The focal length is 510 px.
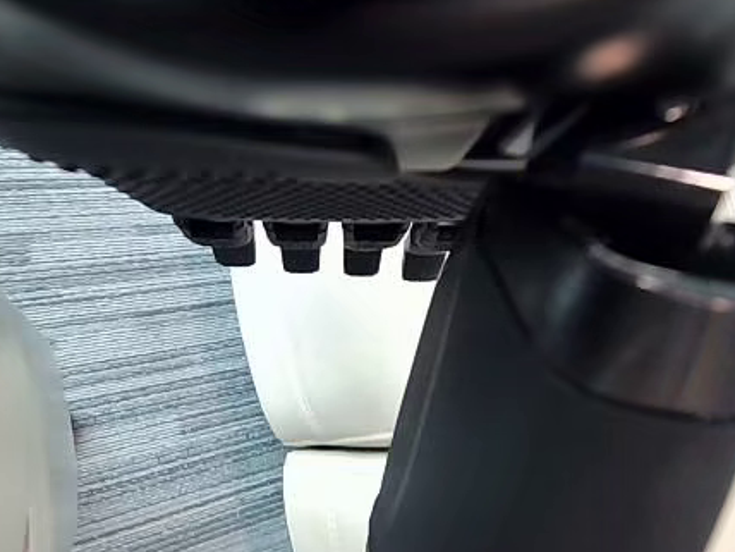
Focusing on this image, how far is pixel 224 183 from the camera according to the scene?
0.218 feet

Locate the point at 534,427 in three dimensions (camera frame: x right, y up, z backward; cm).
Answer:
(1.7, -1.6, -5.2)

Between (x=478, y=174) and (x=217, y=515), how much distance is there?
2.060ft

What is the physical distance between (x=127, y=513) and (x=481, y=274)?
612 mm

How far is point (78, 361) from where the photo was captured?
1.788ft

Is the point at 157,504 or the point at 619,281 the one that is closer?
the point at 619,281

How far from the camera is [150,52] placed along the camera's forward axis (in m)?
0.048

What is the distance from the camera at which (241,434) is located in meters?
0.616

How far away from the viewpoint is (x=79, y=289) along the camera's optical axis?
1.847 feet

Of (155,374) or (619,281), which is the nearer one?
(619,281)

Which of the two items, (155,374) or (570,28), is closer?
(570,28)

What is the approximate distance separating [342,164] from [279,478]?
639mm

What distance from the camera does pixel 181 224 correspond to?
89mm

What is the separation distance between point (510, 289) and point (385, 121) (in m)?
0.021

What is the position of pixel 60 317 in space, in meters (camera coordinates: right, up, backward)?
(-0.336, -0.045, -0.547)

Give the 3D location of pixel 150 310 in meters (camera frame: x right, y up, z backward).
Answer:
(-0.258, -0.041, -0.596)

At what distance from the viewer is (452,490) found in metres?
0.058

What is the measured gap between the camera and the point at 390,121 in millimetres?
53

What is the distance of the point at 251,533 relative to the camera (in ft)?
1.943

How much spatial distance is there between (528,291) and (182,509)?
2.039ft

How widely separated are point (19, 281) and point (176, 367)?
0.185 m
